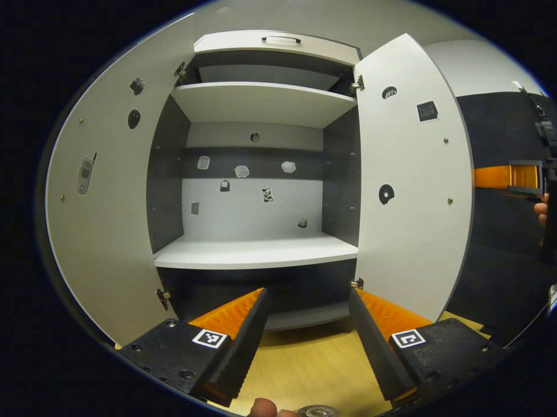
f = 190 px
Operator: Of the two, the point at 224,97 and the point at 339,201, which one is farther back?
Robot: The point at 339,201.
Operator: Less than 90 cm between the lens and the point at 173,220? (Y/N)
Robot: Y.
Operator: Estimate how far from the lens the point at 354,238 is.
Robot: 42.8 cm.
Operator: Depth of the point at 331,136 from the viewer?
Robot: 56.7 cm.
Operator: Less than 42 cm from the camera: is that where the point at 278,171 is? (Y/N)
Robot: N.
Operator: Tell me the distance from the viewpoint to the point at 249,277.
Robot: 55.9 cm.
